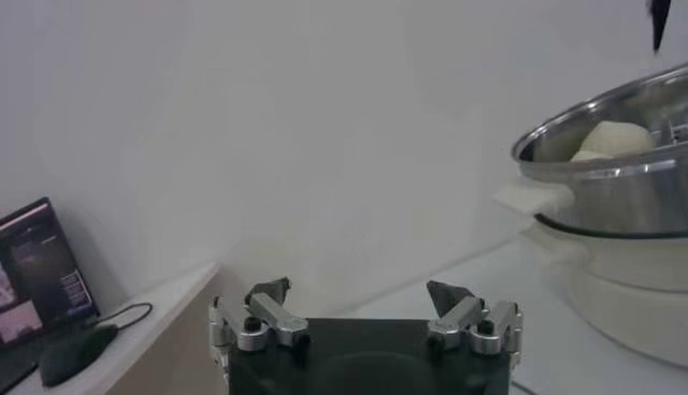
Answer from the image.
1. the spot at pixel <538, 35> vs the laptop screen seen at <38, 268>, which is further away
laptop screen seen at <38, 268>
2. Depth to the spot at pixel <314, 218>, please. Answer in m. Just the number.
0.673
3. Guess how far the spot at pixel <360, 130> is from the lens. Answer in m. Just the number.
0.633
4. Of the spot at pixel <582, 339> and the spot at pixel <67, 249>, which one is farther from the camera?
spot at pixel <67, 249>
